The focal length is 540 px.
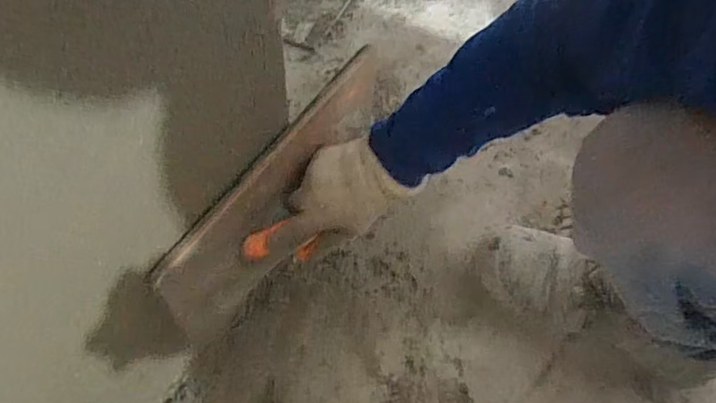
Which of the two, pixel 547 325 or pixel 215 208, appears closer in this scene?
pixel 215 208

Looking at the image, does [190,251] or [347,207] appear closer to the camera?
[190,251]

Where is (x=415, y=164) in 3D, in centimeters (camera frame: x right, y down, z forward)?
(5.5, -3.5, 51.5)

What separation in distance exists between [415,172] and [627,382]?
1.146 feet

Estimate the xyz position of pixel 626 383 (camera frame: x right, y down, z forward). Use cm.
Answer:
(30.2, 20.5, 60.6)

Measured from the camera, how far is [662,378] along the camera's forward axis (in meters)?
0.609

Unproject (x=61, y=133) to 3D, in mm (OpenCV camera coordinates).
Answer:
(-161, -37, 293)

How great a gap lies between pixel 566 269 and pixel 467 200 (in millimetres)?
173

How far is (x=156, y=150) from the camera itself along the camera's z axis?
37.3cm

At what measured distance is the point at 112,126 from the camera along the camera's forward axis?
324 mm

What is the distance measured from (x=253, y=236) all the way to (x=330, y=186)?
87mm

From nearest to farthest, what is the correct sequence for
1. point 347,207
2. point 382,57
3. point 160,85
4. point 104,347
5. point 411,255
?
point 160,85, point 104,347, point 347,207, point 411,255, point 382,57

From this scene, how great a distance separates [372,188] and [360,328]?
0.641 ft

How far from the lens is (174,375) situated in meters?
0.577

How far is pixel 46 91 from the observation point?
274 mm

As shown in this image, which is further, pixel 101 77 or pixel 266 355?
pixel 266 355

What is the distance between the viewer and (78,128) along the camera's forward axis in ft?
0.989

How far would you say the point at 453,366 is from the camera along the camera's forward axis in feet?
1.976

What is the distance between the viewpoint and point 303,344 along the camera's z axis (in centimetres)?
61.5

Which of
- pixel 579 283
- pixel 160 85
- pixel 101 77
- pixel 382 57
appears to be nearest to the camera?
pixel 101 77

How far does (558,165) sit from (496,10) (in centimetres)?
36.1

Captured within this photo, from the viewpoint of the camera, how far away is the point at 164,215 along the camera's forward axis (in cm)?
41.8
